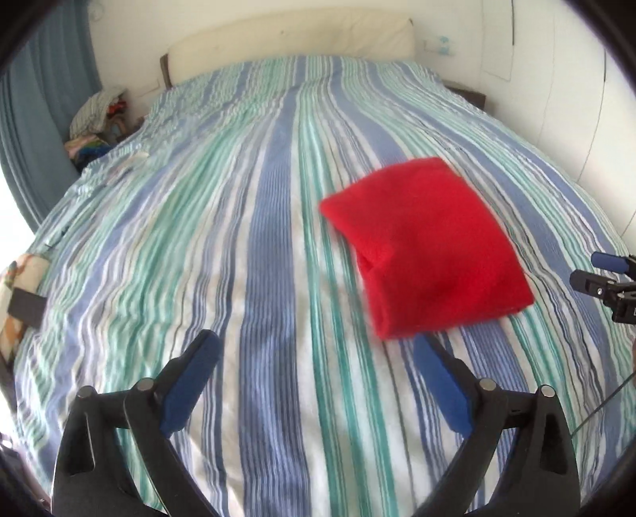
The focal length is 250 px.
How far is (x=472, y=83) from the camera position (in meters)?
1.162

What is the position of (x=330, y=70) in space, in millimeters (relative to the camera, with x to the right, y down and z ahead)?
(91, -992, 969)

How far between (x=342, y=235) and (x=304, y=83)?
1082 mm

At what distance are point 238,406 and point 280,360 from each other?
0.172ft

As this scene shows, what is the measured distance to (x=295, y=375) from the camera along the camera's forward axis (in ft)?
0.583

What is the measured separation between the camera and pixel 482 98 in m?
1.025

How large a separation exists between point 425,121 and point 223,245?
54.3 centimetres

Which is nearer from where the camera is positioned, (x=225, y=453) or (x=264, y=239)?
(x=225, y=453)

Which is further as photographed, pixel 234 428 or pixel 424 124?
pixel 424 124

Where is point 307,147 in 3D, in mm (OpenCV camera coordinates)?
(-10, -213, 415)

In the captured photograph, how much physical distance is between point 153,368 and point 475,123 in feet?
2.675

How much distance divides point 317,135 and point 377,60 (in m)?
1.156

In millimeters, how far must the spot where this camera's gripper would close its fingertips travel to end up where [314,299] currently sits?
86

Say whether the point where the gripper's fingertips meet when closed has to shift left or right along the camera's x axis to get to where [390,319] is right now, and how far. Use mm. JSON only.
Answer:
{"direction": "right", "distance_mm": 59}

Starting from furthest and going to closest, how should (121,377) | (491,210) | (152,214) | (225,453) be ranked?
(152,214) > (491,210) > (121,377) > (225,453)

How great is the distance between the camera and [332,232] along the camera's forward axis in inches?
10.46

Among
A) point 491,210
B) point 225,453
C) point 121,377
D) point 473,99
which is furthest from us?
point 473,99

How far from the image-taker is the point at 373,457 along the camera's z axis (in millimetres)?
130

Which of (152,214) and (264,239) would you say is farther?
(152,214)

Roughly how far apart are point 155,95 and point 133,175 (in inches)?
57.85

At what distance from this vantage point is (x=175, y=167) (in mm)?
469

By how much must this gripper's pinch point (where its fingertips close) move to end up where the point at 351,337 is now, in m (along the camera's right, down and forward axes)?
(0.031, 0.023, 0.059)

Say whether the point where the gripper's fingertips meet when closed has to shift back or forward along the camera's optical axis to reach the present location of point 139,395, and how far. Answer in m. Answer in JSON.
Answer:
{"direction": "back", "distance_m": 0.073}

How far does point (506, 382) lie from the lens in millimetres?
139

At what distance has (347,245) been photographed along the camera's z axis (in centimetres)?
25.1

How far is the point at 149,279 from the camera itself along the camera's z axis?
0.255 metres

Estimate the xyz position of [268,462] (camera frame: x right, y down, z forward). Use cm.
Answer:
(-3.2, 14.5, 13.7)
